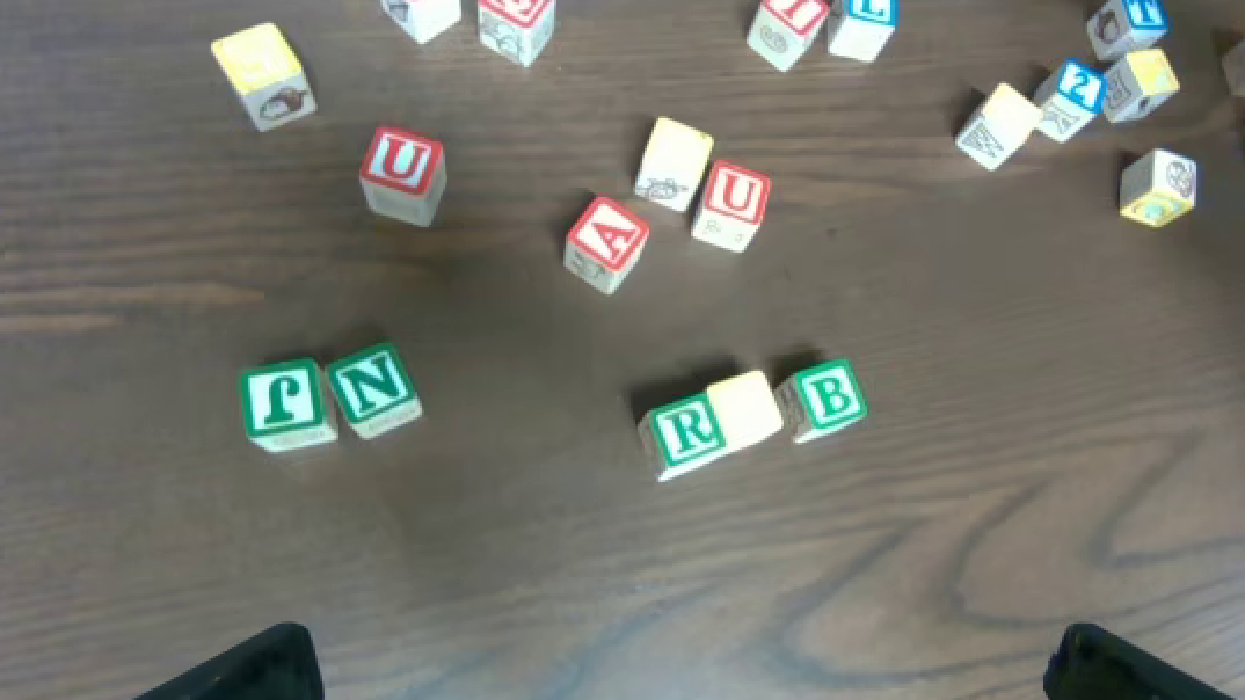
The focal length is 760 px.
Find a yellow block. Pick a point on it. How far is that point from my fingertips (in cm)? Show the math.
Where the fingertips would meet: pixel (670, 668), depth ≈ 9.5 cm
Yellow block: pixel (258, 61), depth ≈ 34.1 cm
Ahead = object depth - fingertip depth = 34.1 - 9.5 = 24.6 cm
Right of the fingertips ≈ -19.1 cm
Down from the fingertips ≈ -18.9 cm
Straight-line distance = sqrt(ahead^2 + right^2 + down^2) = sqrt(24.6^2 + (-19.1)^2 + (-18.9)^2) = 36.4 cm
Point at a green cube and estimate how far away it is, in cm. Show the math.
Pixel: (372, 385)
Edges: (357, 352), (391, 428)
Apparent span = sqrt((391 - 357)^2 + (428 - 352)^2) = 83 px
Real span ≈ 3.6 cm
Depth = focal length * real span / apparent span = 760 * 3.6 / 83 = 33.0 cm
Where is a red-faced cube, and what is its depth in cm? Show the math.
Pixel: (402, 172)
Edges: (390, 215), (418, 134)
Apparent span = sqrt((418 - 390)^2 + (215 - 134)^2) = 86 px
Real span ≈ 4.0 cm
Depth = focal length * real span / apparent span = 760 * 4.0 / 86 = 35.3 cm
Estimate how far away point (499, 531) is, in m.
0.342
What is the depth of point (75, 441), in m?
0.315
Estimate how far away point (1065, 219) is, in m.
0.457
